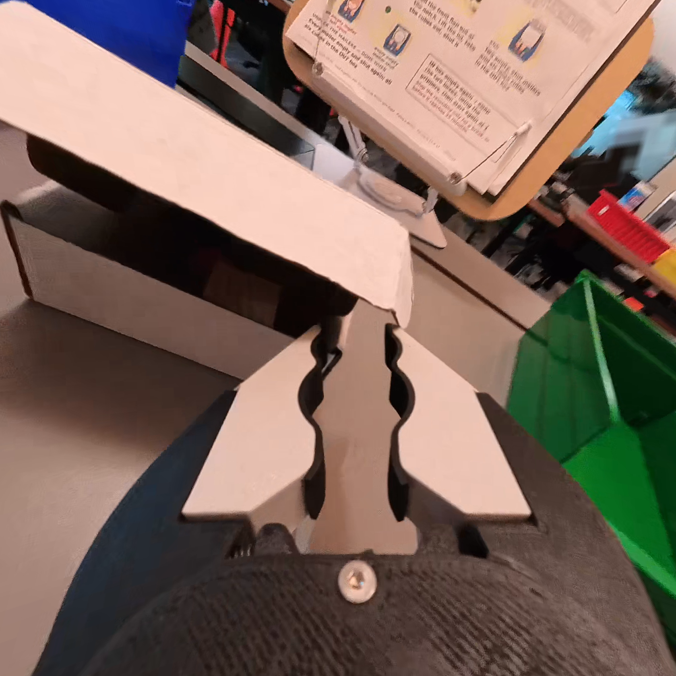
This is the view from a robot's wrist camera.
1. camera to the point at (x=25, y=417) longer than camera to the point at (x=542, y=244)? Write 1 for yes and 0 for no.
0
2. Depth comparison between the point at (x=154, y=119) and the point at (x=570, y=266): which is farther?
the point at (x=570, y=266)
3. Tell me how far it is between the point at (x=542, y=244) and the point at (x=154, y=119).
about 195.7 cm
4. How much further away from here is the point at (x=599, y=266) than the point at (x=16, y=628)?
about 137.1 cm
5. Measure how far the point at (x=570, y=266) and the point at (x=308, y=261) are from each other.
about 223.5 cm
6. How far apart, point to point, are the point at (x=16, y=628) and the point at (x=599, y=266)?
about 196.3 cm
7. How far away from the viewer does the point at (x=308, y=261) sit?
about 11.3 cm
